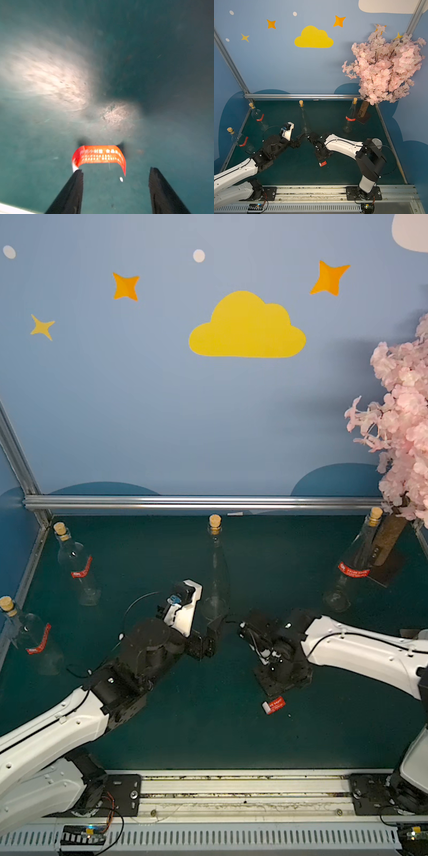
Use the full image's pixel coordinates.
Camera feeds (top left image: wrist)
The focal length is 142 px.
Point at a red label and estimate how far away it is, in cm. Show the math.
Position in the image: (99, 156)
Edge pixels: (72, 156), (125, 161)
Size in pixels = √((125 − 72)² + (161 − 156)²) = 53 px
Actual size ≈ 5.3 cm
Distance = focal length × actual size / size in pixels = 142 × 5.3 / 53 = 14.2 cm
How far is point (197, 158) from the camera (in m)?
0.146
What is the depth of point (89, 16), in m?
0.095
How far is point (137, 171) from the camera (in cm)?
15.2
